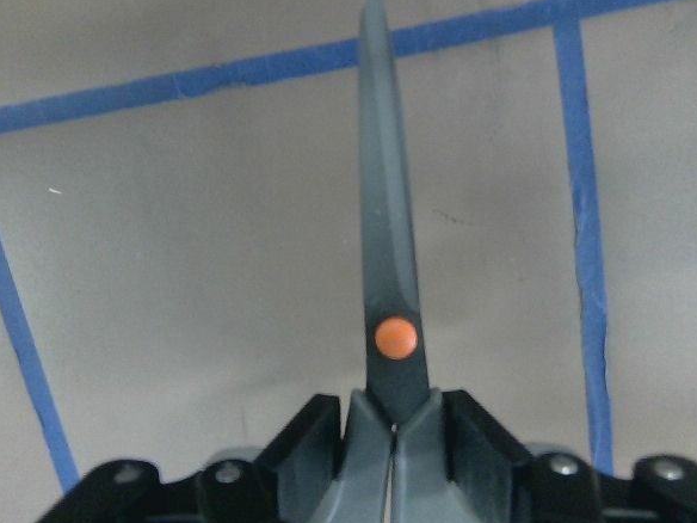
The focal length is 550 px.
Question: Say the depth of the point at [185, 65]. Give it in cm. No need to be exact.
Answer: 21 cm.

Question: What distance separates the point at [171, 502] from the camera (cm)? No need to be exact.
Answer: The camera is 10 cm from the point at [171, 502].

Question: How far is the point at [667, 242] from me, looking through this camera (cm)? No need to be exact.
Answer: I'd say 22 cm.

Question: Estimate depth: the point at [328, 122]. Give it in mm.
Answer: Depth: 216 mm.

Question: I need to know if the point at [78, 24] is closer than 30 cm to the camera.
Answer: yes

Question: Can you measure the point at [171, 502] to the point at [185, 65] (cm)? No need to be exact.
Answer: Best guess: 17 cm.

